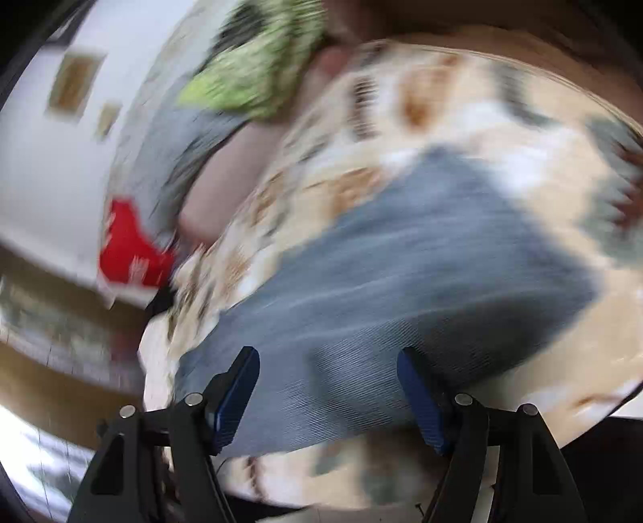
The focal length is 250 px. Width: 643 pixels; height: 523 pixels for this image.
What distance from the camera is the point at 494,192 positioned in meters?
0.121

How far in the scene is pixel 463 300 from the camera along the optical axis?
11.8 centimetres

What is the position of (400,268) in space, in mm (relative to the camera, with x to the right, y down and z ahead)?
(48, -9, 155)

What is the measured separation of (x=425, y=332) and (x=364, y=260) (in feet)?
0.248

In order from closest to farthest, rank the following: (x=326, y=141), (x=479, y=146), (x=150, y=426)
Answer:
(x=150, y=426) < (x=479, y=146) < (x=326, y=141)

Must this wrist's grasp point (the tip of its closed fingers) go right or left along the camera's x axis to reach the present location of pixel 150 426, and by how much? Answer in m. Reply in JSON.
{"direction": "left", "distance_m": 0.062}

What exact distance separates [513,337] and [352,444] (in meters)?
0.128

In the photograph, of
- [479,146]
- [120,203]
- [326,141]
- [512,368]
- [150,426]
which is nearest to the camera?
[150,426]

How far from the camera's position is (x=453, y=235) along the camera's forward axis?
0.133 metres

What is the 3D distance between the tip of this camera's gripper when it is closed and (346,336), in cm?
3.9

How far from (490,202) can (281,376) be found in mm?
209

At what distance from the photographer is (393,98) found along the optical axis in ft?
0.820

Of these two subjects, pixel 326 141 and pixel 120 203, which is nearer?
pixel 326 141

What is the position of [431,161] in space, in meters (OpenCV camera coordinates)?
(0.080, -0.092, 0.160)

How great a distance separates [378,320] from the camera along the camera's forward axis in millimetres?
152

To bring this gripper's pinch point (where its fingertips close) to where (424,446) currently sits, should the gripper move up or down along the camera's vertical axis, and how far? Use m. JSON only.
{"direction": "down", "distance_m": 0.061}

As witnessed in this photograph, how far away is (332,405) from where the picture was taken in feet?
0.507

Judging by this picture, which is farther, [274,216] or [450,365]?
[274,216]

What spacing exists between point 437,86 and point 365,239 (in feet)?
0.658

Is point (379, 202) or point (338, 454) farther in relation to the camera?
point (379, 202)

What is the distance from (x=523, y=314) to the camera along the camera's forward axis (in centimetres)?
9.3

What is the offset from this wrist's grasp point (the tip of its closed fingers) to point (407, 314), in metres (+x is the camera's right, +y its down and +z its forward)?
(0.047, -0.017, 0.010)

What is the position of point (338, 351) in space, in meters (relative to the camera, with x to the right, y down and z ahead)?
(0.009, 0.048, 0.166)

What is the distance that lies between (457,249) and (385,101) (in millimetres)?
260

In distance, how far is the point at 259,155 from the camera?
59.0 cm

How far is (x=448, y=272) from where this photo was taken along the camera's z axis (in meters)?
0.130

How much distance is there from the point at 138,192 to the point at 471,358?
1033mm
